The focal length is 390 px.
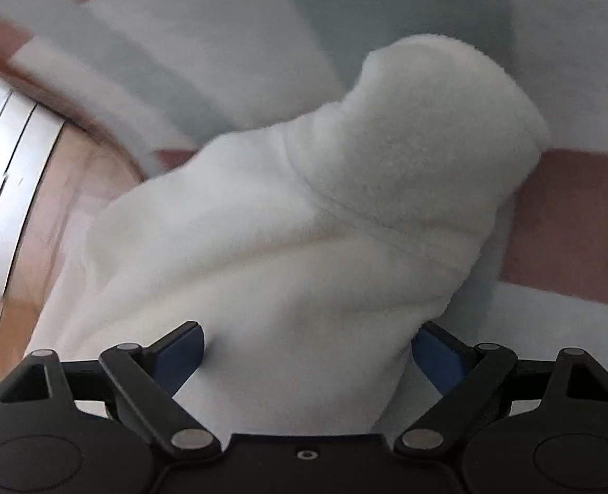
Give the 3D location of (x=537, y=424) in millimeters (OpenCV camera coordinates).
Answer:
(42, 32, 56)

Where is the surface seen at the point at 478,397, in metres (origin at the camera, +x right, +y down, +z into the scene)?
(0.035, 0.030, 0.069)

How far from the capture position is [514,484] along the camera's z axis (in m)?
0.044

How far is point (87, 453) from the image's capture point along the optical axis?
50 millimetres

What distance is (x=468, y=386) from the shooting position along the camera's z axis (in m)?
0.073

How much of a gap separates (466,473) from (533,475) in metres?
0.011

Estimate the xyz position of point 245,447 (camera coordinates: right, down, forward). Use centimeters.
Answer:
(-0.9, 3.2, 5.7)

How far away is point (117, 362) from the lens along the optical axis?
82 mm

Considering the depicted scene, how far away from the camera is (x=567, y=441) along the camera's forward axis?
5.1cm

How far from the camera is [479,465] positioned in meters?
0.050

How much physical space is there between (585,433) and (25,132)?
1.320 meters

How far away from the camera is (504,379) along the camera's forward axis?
0.245ft

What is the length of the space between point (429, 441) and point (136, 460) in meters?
0.047

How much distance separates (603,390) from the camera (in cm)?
6.2

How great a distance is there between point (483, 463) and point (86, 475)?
61 mm

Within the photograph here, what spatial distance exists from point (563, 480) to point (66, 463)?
0.253 feet

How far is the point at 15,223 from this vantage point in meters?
0.968
